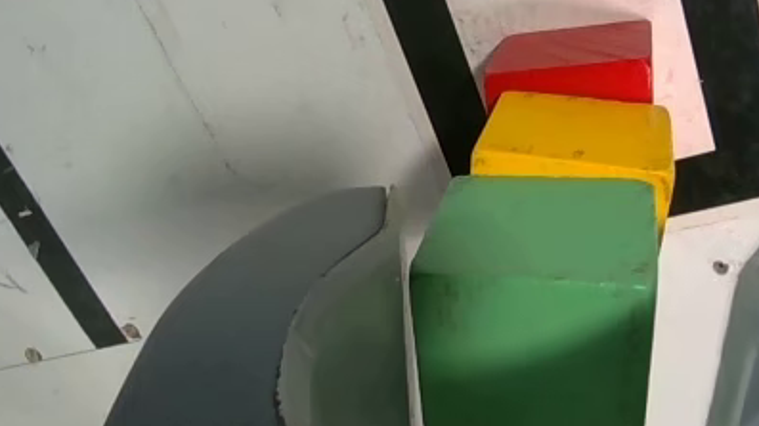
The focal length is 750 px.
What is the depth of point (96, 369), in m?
0.346
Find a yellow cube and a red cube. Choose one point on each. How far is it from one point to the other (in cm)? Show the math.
Yellow cube: pixel (540, 132), depth ≈ 16.2 cm
Red cube: pixel (603, 60), depth ≈ 17.8 cm
Gap in the image plane ≈ 2.7 cm
Depth gap = 17.8 - 16.2 = 1.6 cm
Total distance = √(gap in the image plane² + depth gap²) = √(2.7² + 1.6²) = 3.1 cm
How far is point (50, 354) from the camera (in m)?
0.350
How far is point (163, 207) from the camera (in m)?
0.286
